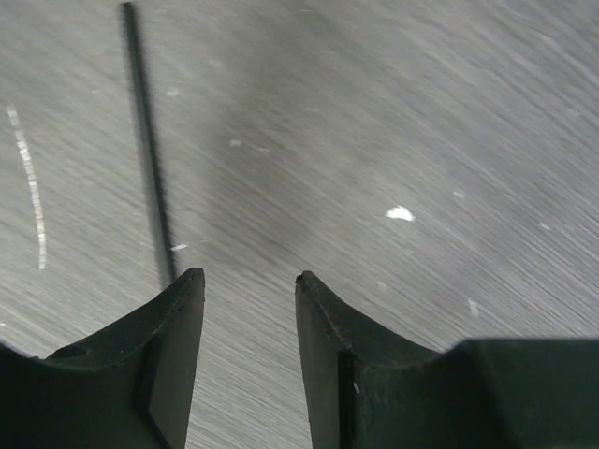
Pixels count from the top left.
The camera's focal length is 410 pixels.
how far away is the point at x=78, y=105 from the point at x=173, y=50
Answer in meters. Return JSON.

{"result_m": 0.049}

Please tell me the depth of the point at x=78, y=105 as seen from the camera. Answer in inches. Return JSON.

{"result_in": 6.6}

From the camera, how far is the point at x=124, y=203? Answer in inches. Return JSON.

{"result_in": 7.2}

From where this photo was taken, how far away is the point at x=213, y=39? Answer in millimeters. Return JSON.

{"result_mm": 165}

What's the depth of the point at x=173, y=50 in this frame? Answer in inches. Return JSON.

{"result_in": 6.5}

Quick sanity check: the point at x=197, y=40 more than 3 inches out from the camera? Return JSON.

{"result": true}

